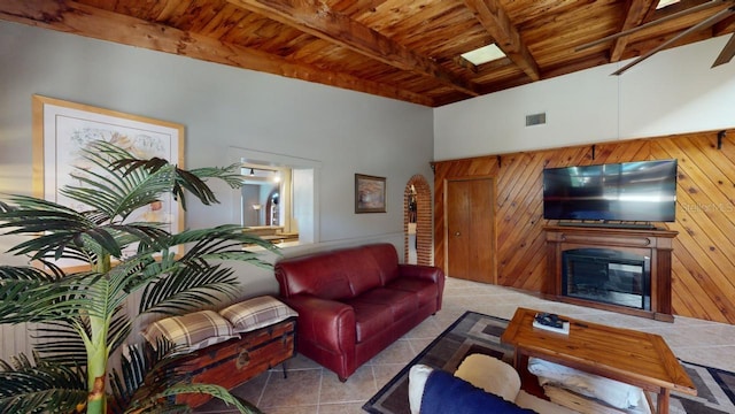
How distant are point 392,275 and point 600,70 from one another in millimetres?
3974

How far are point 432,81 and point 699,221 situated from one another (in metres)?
3.78

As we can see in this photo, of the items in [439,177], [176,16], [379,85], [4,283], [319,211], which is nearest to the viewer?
[4,283]

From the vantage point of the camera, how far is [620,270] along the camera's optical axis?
371cm

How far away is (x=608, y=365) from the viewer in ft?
5.73

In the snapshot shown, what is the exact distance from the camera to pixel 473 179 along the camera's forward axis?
5.02 metres

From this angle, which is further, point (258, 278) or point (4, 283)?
point (258, 278)

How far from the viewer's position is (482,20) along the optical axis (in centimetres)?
253

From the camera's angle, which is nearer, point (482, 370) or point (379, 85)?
point (482, 370)

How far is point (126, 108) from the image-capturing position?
2.10 m

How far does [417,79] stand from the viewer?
4207 mm

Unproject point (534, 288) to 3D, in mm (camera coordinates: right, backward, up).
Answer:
(2633, -4418, -1276)

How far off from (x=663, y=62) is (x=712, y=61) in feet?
1.34

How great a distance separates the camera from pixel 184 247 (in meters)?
2.33

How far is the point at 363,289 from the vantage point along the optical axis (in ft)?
10.4

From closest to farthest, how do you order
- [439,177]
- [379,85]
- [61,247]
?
[61,247], [379,85], [439,177]

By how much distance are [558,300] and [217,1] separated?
17.1ft

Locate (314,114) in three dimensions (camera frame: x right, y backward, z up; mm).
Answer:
(-641, -3365, 1110)

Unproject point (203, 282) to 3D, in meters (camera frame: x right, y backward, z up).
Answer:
(-0.73, -1.25, -0.34)

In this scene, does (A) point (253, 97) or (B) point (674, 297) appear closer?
(A) point (253, 97)

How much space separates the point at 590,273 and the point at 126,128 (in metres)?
5.42

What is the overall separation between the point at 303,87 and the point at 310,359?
2.86 m

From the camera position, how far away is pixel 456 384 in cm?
94
